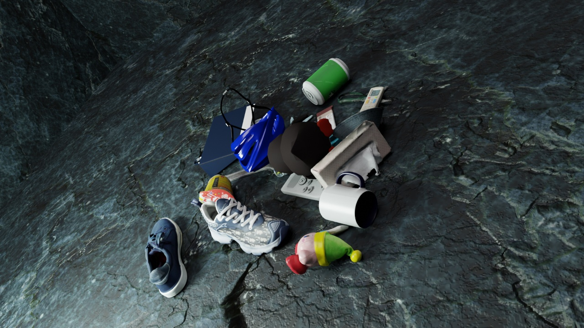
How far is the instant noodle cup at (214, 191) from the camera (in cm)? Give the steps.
Edge pixels: (198, 198), (234, 197)
True size: about 10.1 cm
Size in pixels = sqrt((234 - 198)^2 + (198 - 197)^2) = 36 px
Focal length: about 420 px
Distance from the camera = focal length * true size / size in pixels = 420 * 10.1 / 36 = 117.8 cm
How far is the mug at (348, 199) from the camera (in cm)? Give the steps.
Edge pixels: (318, 200), (377, 200)
True size: about 12.4 cm
Size in pixels = 377 - 318 = 59 px
Distance from the camera = focal length * true size / size in pixels = 420 * 12.4 / 59 = 88.3 cm
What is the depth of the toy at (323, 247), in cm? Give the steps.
Edge pixels: (288, 267), (360, 251)
True size: about 15.1 cm
Size in pixels = sqrt((360 - 288)^2 + (267 - 251)^2) = 74 px
Distance from the camera = focal length * true size / size in pixels = 420 * 15.1 / 74 = 85.7 cm
